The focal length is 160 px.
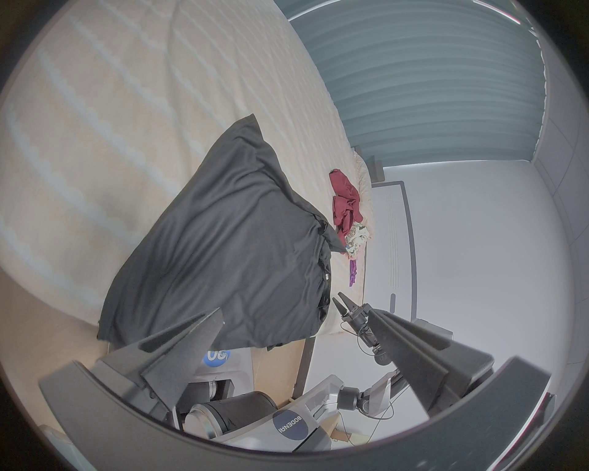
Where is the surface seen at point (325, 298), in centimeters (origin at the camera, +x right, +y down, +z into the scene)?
(11.6, 22.8, 53.9)

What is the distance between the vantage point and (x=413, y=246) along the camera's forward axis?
1180 millimetres

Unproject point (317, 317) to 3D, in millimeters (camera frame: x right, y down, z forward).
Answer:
(82, 277, 497)

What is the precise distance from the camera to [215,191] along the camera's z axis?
213 millimetres

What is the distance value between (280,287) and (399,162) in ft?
6.913

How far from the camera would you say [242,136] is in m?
0.250

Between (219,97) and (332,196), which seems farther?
(332,196)

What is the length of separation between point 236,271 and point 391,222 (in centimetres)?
152.8

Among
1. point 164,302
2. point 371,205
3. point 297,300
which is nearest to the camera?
point 164,302

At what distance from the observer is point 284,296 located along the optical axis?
1.155 ft

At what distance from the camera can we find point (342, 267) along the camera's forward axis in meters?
0.778

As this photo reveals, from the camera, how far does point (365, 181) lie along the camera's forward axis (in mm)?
1262

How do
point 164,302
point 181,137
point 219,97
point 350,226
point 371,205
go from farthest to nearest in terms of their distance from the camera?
point 371,205 > point 350,226 > point 219,97 > point 181,137 > point 164,302

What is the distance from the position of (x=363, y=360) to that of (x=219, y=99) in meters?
1.617

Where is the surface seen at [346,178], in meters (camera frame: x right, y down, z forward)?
(0.293, -0.318, 0.834)

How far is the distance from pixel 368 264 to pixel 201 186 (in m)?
1.403

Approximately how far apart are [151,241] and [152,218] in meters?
0.028

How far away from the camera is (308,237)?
1.489 ft

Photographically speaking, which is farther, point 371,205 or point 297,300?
point 371,205

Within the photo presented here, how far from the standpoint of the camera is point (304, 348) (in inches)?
49.38

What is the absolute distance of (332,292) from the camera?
634 mm

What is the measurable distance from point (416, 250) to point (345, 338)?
0.968m

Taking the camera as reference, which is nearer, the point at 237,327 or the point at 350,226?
the point at 237,327
